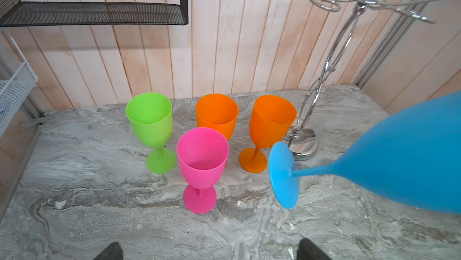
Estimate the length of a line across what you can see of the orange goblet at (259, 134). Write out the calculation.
Actual span ≈ 18.5 cm
Edges: (241, 165), (282, 98)
Span in pixels = √((282 − 241)² + (165 − 98)²) = 79 px
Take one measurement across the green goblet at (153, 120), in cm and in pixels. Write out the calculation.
Actual span ≈ 18.3 cm
Edges: (142, 93), (172, 167)
Span in pixels = √((172 − 142)² + (167 − 93)²) = 80 px
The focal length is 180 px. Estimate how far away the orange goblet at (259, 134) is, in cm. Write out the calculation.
Depth = focal length × actual span ÷ span in pixels = 180 × 18.5 ÷ 79 = 42.2 cm
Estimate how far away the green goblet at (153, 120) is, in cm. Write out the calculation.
Depth = focal length × actual span ÷ span in pixels = 180 × 18.3 ÷ 80 = 41.2 cm
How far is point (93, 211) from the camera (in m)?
0.39
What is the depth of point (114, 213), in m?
0.39
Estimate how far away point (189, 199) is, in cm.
41.3
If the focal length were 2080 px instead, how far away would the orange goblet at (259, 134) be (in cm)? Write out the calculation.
Depth = focal length × actual span ÷ span in pixels = 2080 × 18.5 ÷ 79 = 487.1 cm
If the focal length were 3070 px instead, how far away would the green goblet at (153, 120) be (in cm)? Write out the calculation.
Depth = focal length × actual span ÷ span in pixels = 3070 × 18.3 ÷ 80 = 702.3 cm
